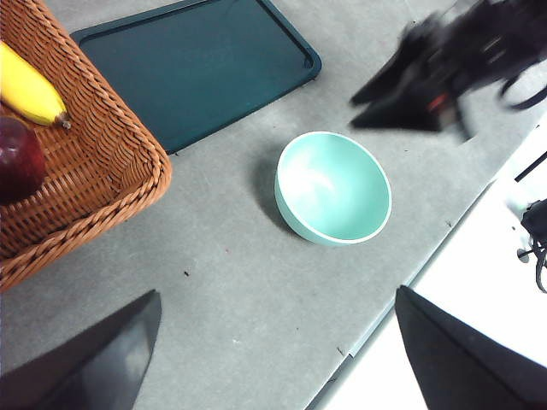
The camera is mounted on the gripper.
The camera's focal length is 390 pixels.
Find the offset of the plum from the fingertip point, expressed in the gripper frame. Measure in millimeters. 185 left / 6 up / 161 forward
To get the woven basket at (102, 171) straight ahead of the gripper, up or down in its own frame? down
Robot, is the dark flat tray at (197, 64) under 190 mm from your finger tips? No.
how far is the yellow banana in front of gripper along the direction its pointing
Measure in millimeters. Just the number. 218
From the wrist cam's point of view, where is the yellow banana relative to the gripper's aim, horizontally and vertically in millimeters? 199 left / 48 up
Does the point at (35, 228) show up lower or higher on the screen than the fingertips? Higher.
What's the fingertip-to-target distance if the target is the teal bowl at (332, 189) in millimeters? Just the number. 327
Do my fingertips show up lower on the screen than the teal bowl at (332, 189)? Yes.
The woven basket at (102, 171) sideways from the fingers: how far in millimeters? 158 left
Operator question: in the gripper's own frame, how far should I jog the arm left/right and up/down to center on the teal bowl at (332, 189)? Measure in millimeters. 59 right / 66 down
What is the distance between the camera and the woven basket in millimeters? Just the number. 345
